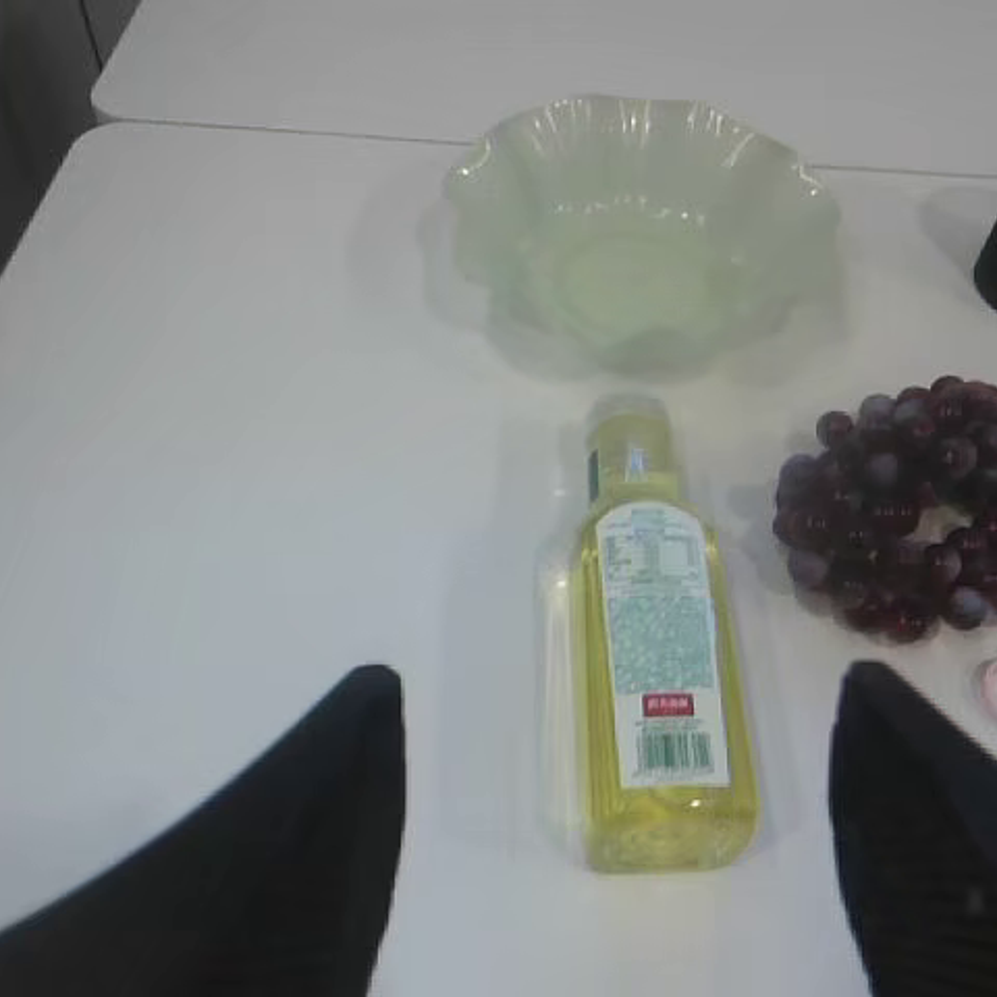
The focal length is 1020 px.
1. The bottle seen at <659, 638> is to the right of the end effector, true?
yes
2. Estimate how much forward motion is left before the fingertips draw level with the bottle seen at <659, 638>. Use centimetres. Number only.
22.4
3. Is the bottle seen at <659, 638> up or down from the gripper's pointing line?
down
